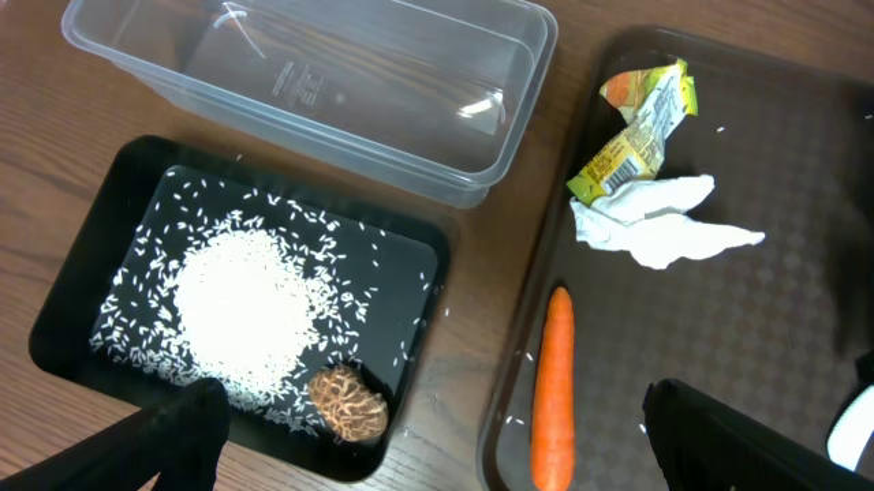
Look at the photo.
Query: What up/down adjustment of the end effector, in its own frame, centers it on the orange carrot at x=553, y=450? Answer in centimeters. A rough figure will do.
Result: 19 cm down
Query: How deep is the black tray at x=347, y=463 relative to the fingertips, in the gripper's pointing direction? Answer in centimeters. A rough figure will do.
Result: 15 cm
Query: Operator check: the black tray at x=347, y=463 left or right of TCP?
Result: left
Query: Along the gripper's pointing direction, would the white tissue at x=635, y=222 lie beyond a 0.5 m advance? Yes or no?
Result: no
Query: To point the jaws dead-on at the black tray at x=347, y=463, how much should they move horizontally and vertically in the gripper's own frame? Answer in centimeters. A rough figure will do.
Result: 7 cm left, 21 cm down
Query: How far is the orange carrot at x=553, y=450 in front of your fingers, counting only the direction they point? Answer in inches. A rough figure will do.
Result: 5 in
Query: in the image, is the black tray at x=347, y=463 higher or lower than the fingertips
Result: lower
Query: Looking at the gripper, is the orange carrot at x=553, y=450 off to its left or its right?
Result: right
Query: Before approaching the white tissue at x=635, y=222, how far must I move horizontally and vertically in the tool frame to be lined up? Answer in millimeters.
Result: 144 mm right, 56 mm down
